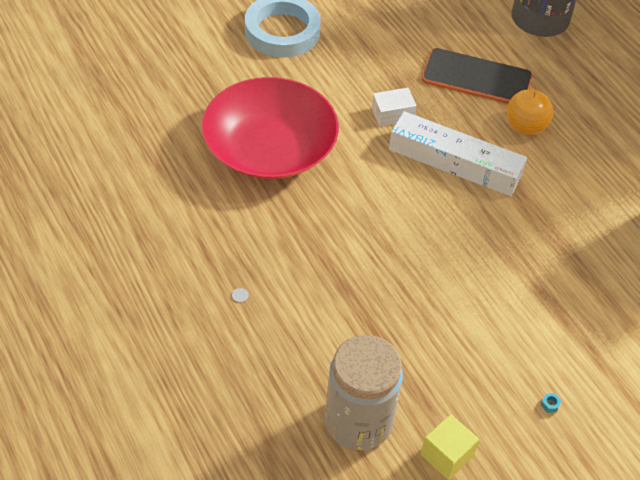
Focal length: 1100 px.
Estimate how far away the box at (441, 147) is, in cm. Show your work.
Actual size ≈ 17.6 cm
Edges: (393, 129), (520, 177)
Size in pixels = √((520 − 393)² + (177 − 129)²) = 136 px
Distance from the camera = focal length × actual size / size in pixels = 1100 × 17.6 / 136 = 142.4 cm
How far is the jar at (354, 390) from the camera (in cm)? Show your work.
Actual size ≈ 7.3 cm
Edges: (328, 385), (397, 399)
Size in pixels = √((397 − 328)² + (399 − 385)²) = 70 px
Distance from the camera = focal length × actual size / size in pixels = 1100 × 7.3 / 70 = 114.7 cm
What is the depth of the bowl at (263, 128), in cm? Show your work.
Actual size ≈ 17.6 cm
Edges: (202, 128), (338, 128)
Size in pixels = 338 − 202 = 136 px
Distance from the camera = focal length × actual size / size in pixels = 1100 × 17.6 / 136 = 142.4 cm
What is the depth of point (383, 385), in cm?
110.4
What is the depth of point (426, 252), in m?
1.37
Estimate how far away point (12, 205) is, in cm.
138.1
